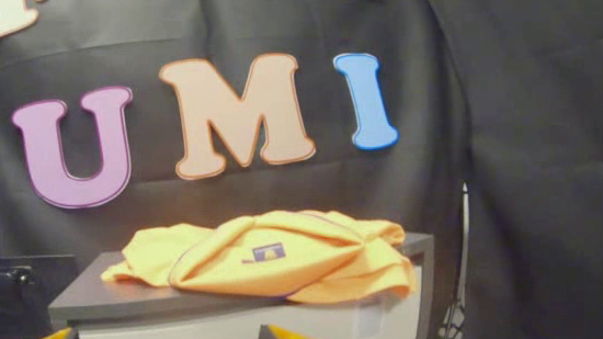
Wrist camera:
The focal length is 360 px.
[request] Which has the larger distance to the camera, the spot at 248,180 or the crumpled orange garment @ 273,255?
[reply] The spot at 248,180.
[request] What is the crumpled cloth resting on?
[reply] It is lying on top of a box-like piece of furniture with a grey top and a pale front.
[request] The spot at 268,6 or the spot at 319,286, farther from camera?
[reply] The spot at 268,6.
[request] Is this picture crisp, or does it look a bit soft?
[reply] It looks a bit soft, with fine detail slightly smeared.
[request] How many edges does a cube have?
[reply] 12 edges
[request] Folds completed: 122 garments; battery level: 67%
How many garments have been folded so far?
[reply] 122 garments
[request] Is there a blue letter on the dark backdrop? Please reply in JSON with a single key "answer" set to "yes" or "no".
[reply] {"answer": "yes"}
